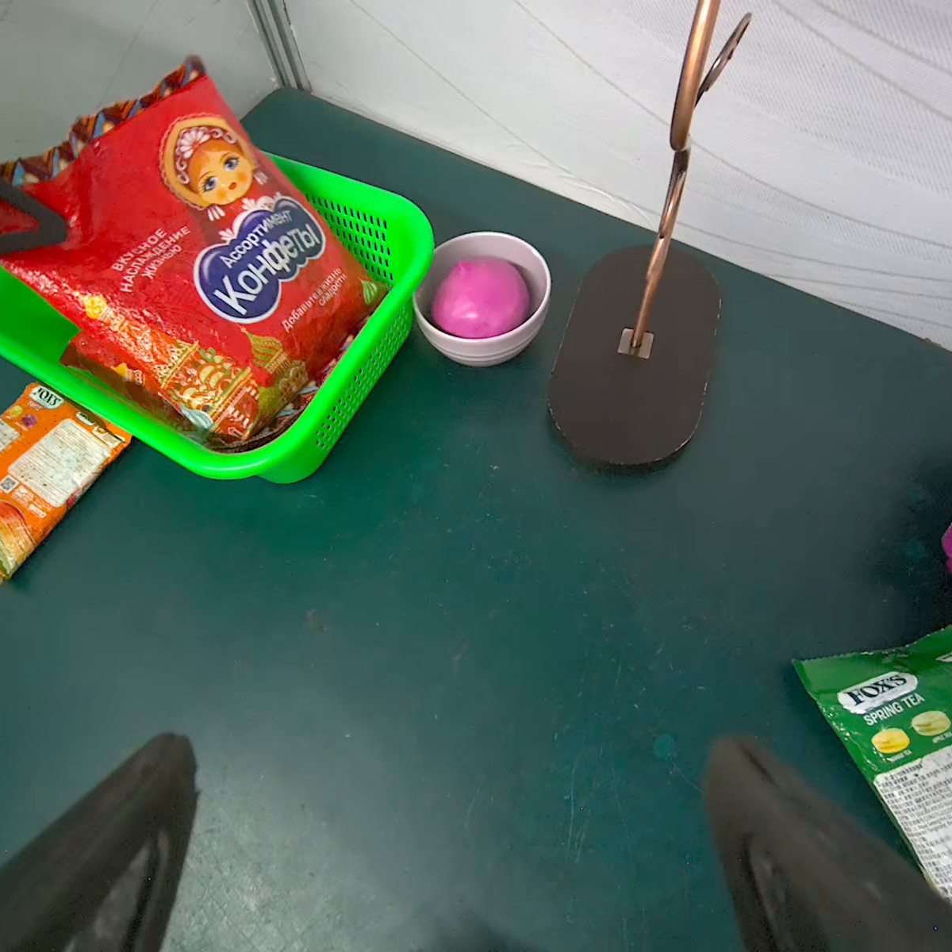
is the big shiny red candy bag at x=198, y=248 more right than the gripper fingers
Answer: no
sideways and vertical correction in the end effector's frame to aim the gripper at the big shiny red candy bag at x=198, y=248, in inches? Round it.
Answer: left by 7; up by 2
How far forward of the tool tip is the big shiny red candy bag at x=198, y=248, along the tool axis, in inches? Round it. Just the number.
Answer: 14
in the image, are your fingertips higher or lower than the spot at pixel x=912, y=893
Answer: higher
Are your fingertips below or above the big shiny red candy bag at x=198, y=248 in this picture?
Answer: below
